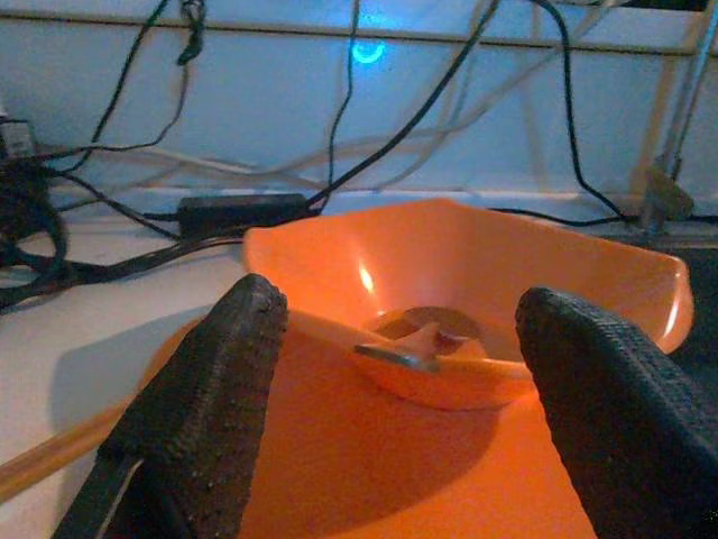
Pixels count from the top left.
I want to know how far the point at 620,175 is from the camera. Use centimetres. Format: JSON
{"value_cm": 55.5}
Tell me if the point at 597,469 is beyond 10 cm from the camera. Format: JSON
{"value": false}
What's the z-distance of the point at 472,27 from the camera in centimetres? Format: JSON
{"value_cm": 45.6}
What's the straight distance from the point at 178,327 over to the point at 620,175 in centimetres? Format: JSON
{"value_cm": 54.0}
10 cm — is the point at 585,426 closer than that to the camera? Format: JSON
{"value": true}
